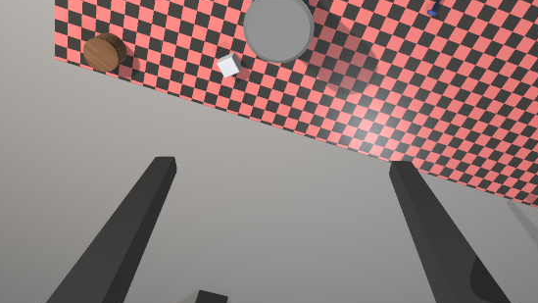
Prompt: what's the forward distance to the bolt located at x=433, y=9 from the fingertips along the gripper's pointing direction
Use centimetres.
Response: 31.7 cm

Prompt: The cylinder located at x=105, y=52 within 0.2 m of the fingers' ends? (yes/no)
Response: no

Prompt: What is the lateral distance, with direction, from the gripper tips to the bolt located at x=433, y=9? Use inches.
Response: right 7.0 in

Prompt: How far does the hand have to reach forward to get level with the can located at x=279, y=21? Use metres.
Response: 0.205 m

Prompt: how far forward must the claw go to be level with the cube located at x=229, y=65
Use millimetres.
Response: 302 mm

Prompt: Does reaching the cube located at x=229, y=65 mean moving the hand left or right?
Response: left

